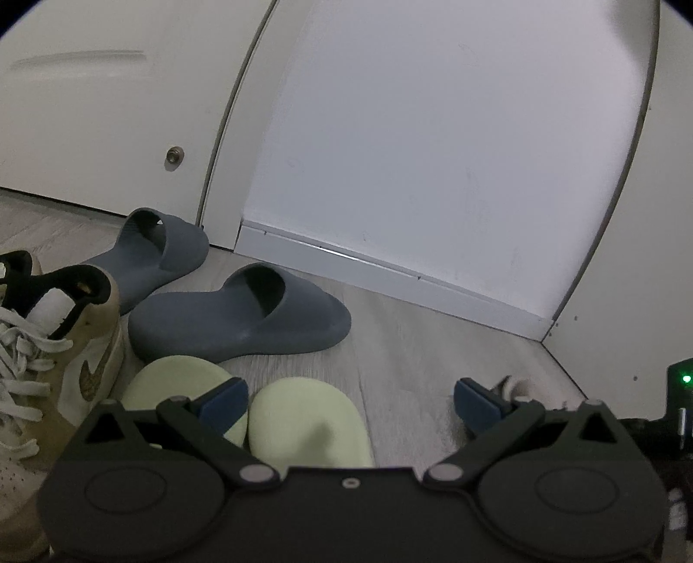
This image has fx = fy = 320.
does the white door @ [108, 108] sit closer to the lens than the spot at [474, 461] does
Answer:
No.
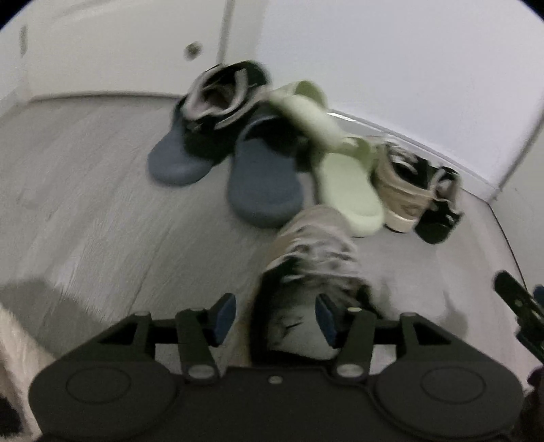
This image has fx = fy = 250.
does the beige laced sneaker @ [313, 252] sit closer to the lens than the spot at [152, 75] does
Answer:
Yes.
